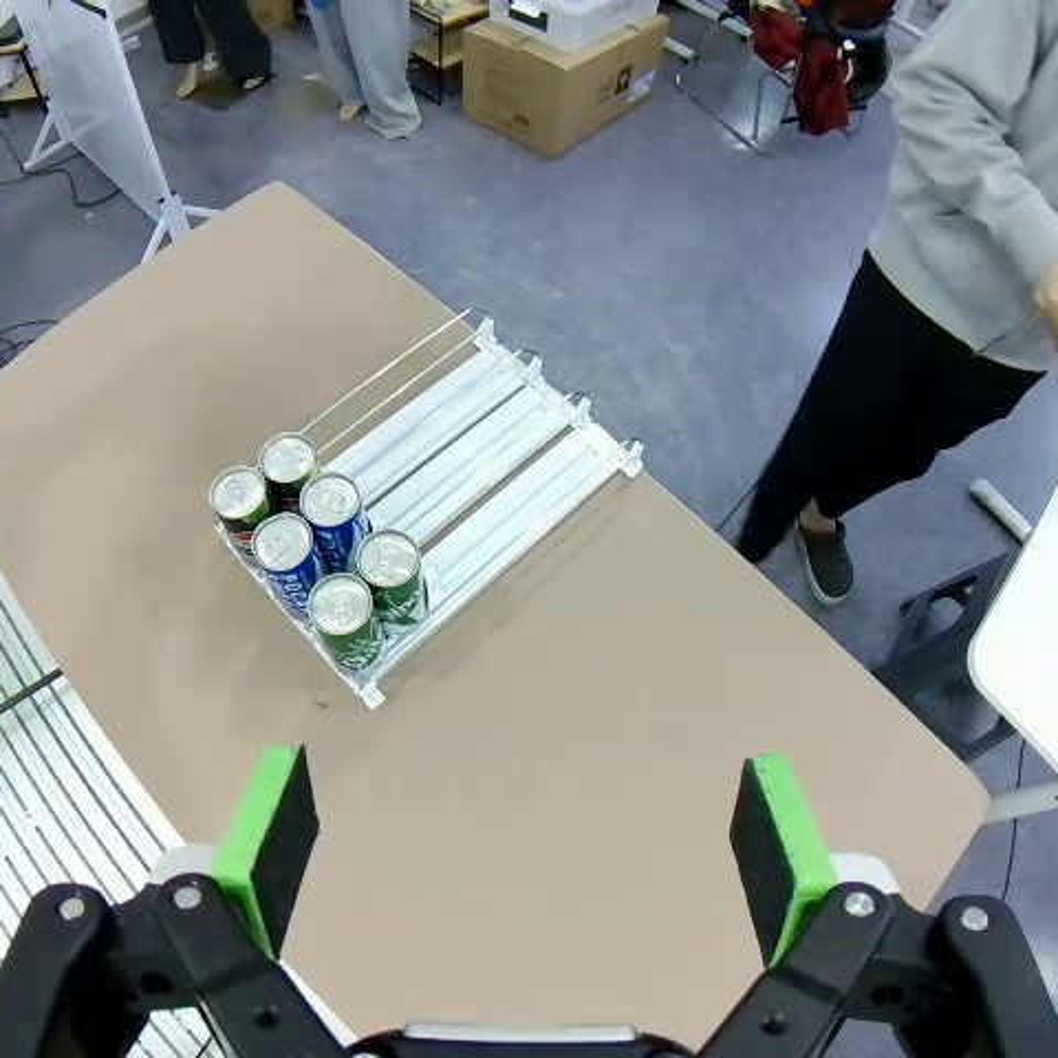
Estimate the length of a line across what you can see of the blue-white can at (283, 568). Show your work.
Real size ≈ 4.7 cm
Opposite edges: (263, 574), (318, 559)
Size in the image = √((318 - 263)² + (574 - 559)²) = 57 px
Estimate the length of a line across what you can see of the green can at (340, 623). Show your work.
Real size ≈ 4.7 cm
Opposite edges: (316, 631), (373, 614)
Size in the image = √((373 - 316)² + (631 - 614)²) = 59 px
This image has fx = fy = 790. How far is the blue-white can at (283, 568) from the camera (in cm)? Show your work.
Depth = focal length · real size / size in the image = 790 · 4.7 / 57 = 65.1 cm
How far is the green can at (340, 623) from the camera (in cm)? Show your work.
Depth = focal length · real size / size in the image = 790 · 4.7 / 59 = 62.9 cm
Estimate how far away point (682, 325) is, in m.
2.049
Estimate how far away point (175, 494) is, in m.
0.805
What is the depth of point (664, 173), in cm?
230.9
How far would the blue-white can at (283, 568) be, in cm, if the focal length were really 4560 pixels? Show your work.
Depth = focal length · real size / size in the image = 4560 · 4.7 / 57 = 376.0 cm
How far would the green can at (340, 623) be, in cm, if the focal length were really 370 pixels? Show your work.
Depth = focal length · real size / size in the image = 370 · 4.7 / 59 = 29.5 cm
